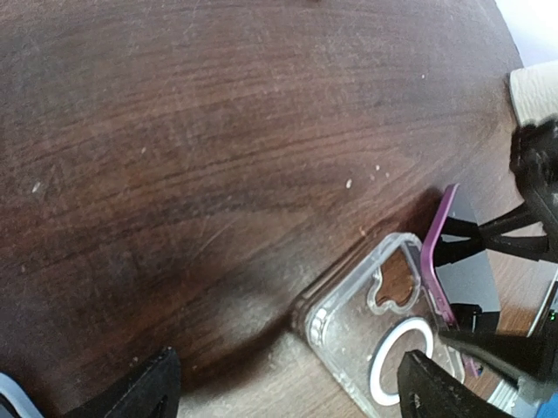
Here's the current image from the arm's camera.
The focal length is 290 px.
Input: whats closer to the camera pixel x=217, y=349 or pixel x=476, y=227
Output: Pixel x=217, y=349
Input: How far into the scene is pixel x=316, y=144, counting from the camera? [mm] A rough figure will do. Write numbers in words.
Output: One hundred twenty-eight millimetres
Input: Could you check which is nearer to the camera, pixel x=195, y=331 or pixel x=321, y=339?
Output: Pixel x=195, y=331
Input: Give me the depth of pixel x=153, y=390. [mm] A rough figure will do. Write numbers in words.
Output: Seventy-two millimetres
